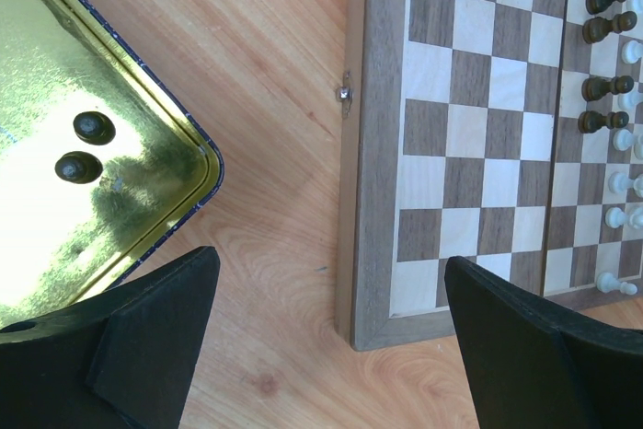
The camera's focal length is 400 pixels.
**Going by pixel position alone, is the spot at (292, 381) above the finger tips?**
no

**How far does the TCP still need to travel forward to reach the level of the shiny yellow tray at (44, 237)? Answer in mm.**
22

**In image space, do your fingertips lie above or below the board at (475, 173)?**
below

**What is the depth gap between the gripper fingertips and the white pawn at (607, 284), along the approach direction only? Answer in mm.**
73

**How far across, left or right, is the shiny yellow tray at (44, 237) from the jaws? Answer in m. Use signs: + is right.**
-0.131

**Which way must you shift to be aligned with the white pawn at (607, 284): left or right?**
right

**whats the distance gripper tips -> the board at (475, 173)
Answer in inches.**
5.4

